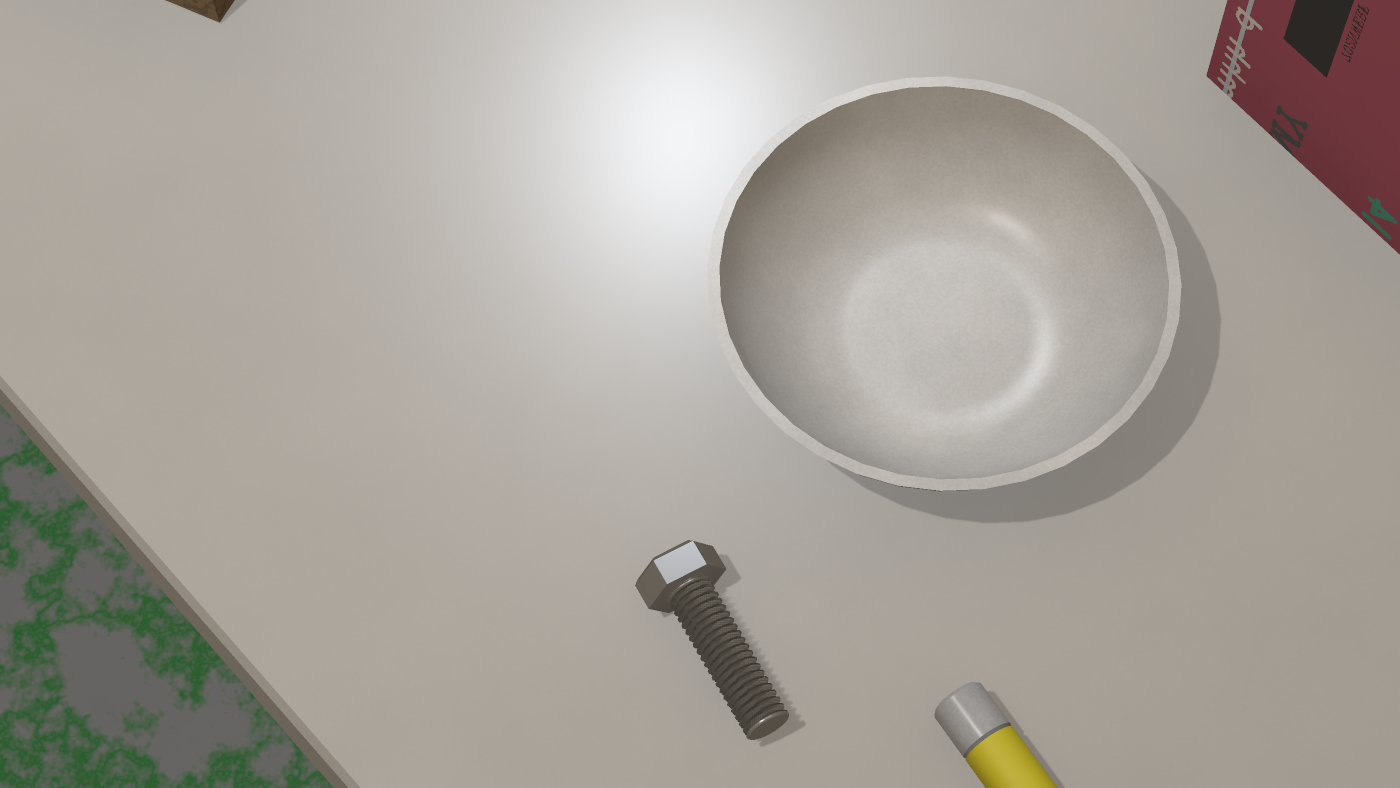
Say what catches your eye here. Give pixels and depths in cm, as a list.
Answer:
- bowl (944, 283): 69.0 cm

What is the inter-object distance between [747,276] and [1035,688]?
12.6 cm

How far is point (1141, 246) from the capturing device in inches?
26.43

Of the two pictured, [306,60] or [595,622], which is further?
[306,60]

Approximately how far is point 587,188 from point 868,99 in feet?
0.263

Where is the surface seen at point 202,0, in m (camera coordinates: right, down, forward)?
(-0.136, -0.107, 0.727)

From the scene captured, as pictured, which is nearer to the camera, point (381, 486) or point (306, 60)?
point (381, 486)

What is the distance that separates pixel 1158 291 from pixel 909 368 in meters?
0.066

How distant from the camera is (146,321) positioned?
693mm

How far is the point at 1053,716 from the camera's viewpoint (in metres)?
0.641

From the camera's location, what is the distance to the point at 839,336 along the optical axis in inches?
26.92

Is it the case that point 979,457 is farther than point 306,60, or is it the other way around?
point 306,60

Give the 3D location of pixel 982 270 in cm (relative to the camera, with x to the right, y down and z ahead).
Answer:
(7.3, -3.2, 69.2)

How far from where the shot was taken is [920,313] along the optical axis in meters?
0.686

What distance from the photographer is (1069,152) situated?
0.684m

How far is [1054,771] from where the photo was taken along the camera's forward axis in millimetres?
635

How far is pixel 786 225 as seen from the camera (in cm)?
68.6

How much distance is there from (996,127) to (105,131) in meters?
0.239
